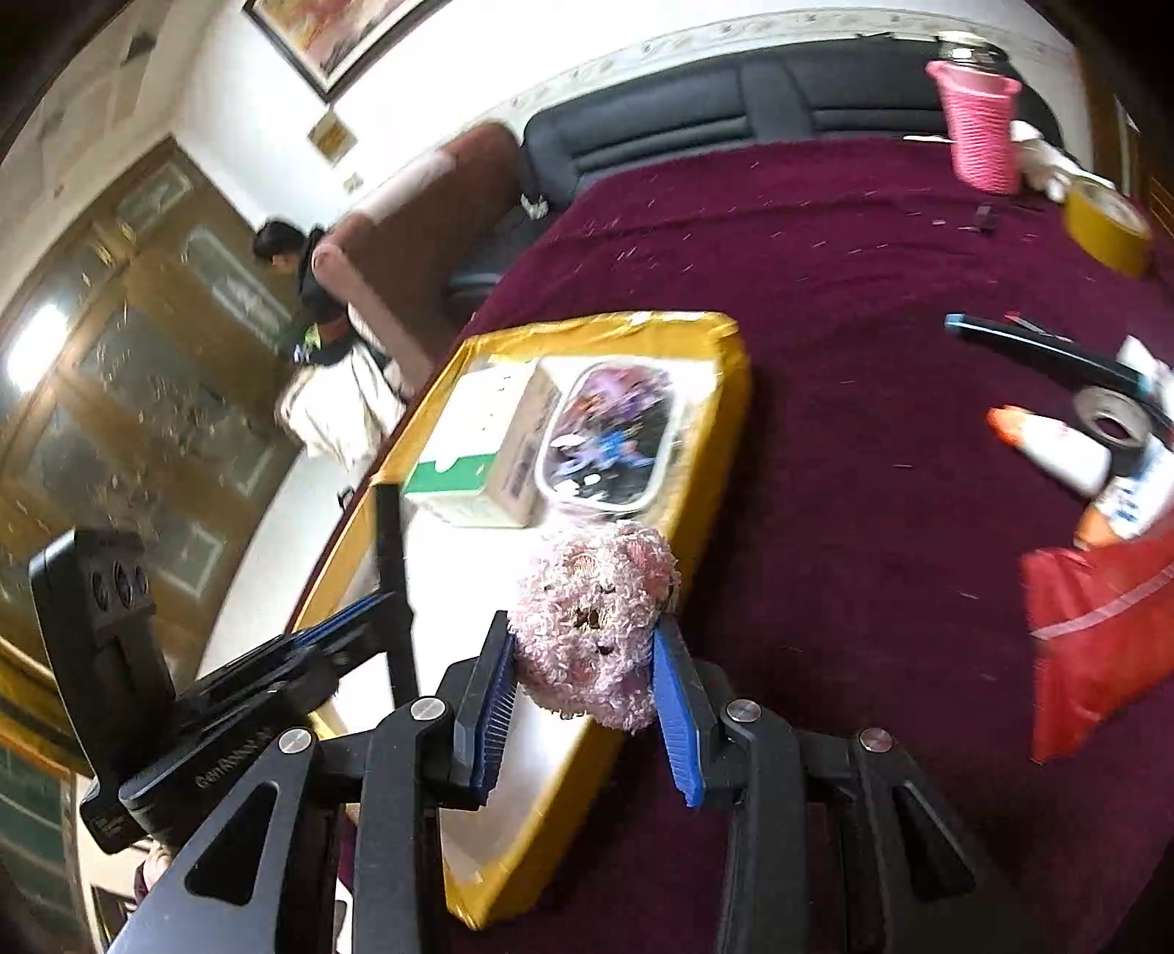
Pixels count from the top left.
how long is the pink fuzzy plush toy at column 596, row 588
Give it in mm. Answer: That's around 54 millimeters.
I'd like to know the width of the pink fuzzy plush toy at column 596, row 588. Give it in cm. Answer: Something like 3.5 centimeters.
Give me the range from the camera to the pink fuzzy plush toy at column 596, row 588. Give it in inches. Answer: 4.5 inches from the camera.
